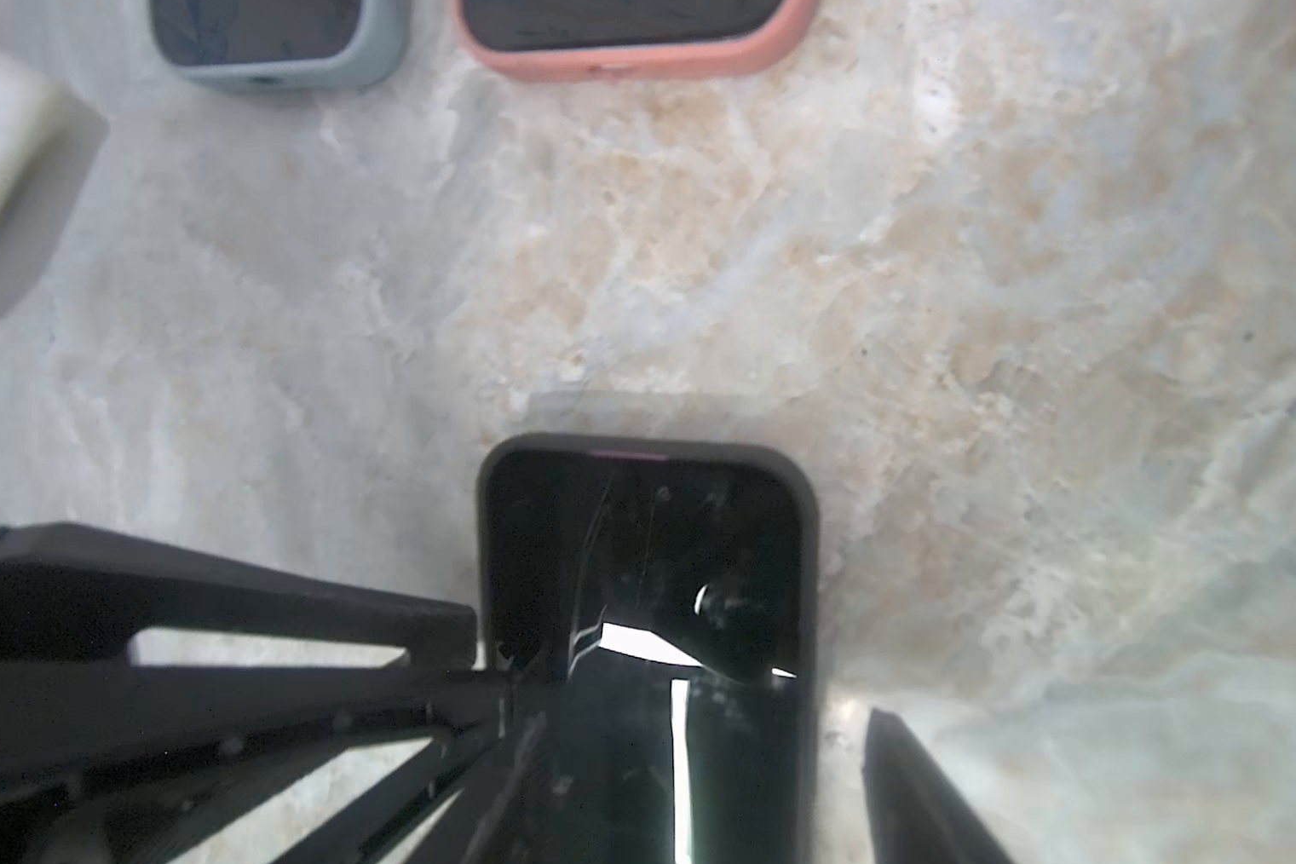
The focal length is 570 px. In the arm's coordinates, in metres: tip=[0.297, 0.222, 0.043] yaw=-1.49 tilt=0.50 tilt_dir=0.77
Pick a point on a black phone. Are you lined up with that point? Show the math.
Black phone: pixel (651, 569)
Going straight down, the gripper lands at: (740, 672)
Error right in the image ~ -0.019 m
Error up in the image ~ 0.019 m
Image right, in the arm's axes = (cos(yaw), sin(yaw)) = (cos(-1.49), sin(-1.49)) = (0.081, -0.997)
Image up, in the arm's axes = (-sin(yaw), cos(yaw)) = (0.997, 0.081)
Move = error right * image right + error up * image up = -0.019 * (0.081, -0.997) + 0.019 * (0.997, 0.081) = (0.017, 0.020) m
Target = tip + move = (0.297, 0.222) + (0.017, 0.020) = (0.314, 0.242) m
Distance to move = sqrt(0.017**2 + 0.020**2) = 0.026 m
Lined up (within 0.02 m)? 0.026 >= 0.02, so no
